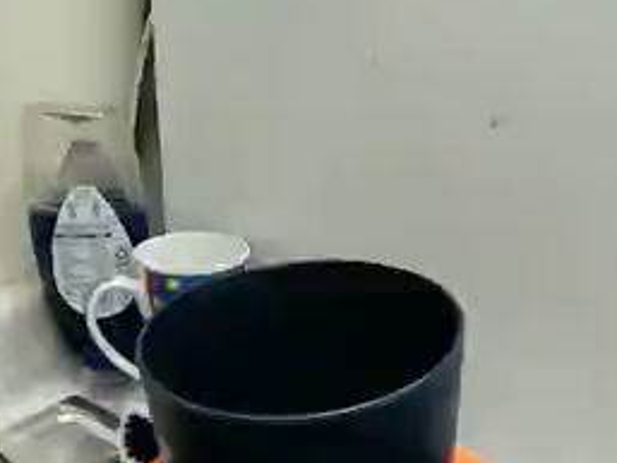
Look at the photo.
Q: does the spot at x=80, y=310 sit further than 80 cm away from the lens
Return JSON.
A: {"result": false}
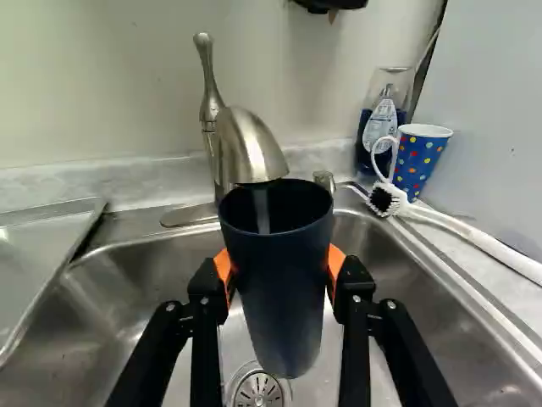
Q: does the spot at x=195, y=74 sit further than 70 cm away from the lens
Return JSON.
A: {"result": false}
